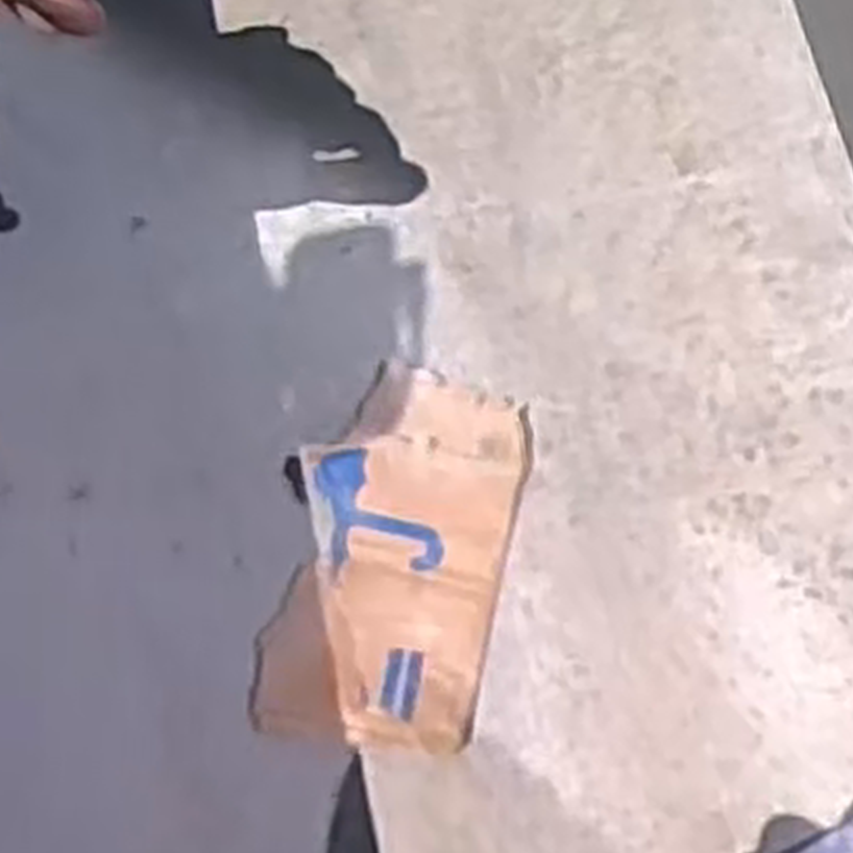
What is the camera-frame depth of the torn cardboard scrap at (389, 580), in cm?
64.7
